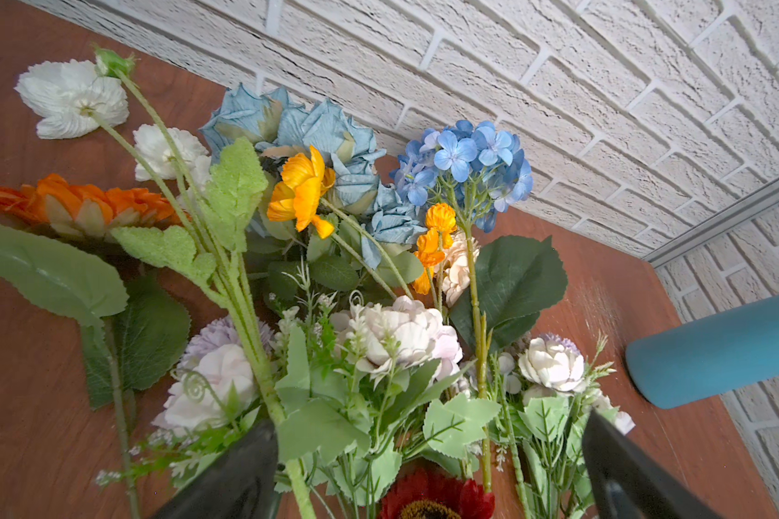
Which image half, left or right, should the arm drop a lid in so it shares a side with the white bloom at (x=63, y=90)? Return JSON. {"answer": "left"}
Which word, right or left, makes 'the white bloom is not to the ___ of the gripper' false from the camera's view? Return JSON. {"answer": "left"}
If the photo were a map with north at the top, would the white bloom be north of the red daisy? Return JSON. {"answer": "yes"}
